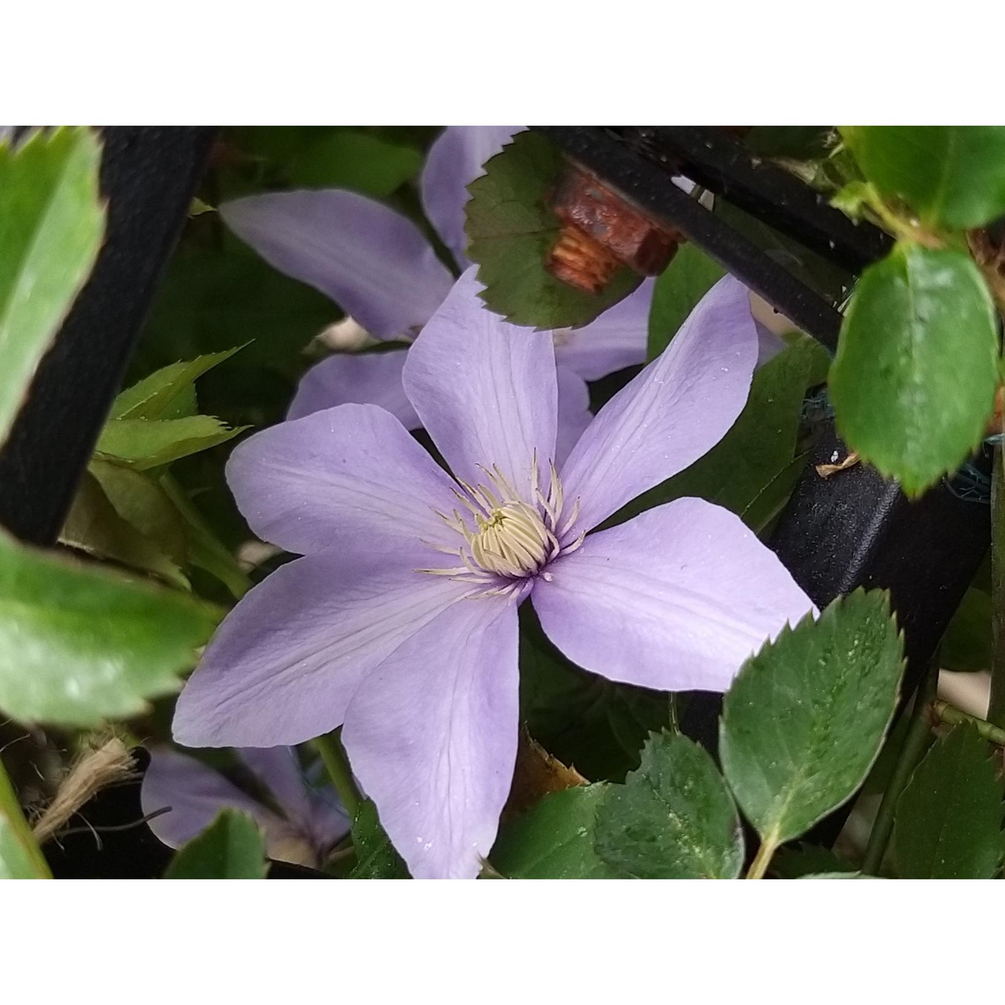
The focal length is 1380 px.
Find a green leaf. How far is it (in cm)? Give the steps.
Pixel: (810, 714)
Edge pixels: (754, 825), (876, 590)
Size in the image = sqrt((876 - 754)^2 + (825 - 590)^2) = 265 px
True size ≈ 3.9 cm
Distance = focal length * true size / size in the image = 1380 * 3.9 / 265 = 20.3 cm
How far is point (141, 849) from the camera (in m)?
0.233
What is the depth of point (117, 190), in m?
0.192
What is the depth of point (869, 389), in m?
0.179
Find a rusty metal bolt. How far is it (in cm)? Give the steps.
Pixel: (603, 235)
Edge pixels: (551, 205), (665, 268)
Size in the image = sqrt((665 - 551)^2 + (268 - 205)^2) = 130 px
True size ≈ 2.0 cm
Distance = focal length * true size / size in the image = 1380 * 2.0 / 130 = 21.2 cm
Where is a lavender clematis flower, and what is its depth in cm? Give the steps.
Pixel: (477, 561)
Edge pixels: (180, 742), (747, 390)
Size in the image = sqrt((747 - 180)^2 + (742 - 390)^2) = 667 px
True size ≈ 10.7 cm
Distance = focal length * true size / size in the image = 1380 * 10.7 / 667 = 22.1 cm
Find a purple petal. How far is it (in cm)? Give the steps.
Pixel: (304, 648)
Edge pixels: (176, 735), (441, 556)
Size in the image = sqrt((441 - 176)^2 + (735 - 556)^2) = 320 px
True size ≈ 5.1 cm
Distance = focal length * true size / size in the image = 1380 * 5.1 / 320 = 22.0 cm
